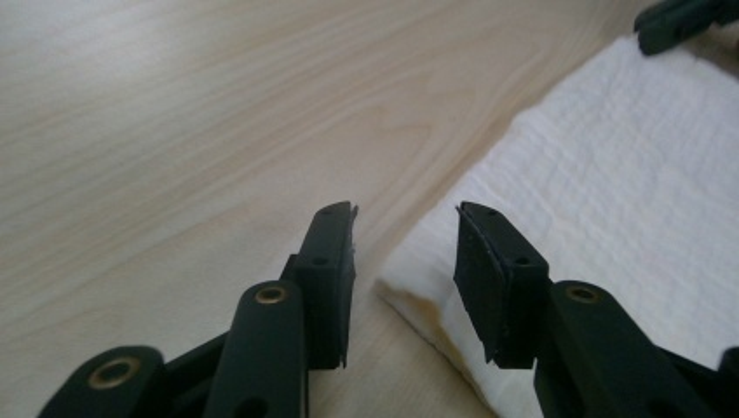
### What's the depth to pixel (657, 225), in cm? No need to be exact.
18 centimetres

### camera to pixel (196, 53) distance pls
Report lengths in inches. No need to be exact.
6 inches

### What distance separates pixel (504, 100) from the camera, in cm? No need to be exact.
20 centimetres

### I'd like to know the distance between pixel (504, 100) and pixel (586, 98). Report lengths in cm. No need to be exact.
6 centimetres

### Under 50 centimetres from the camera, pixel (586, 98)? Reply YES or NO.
YES

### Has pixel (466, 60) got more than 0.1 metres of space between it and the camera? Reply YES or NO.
YES

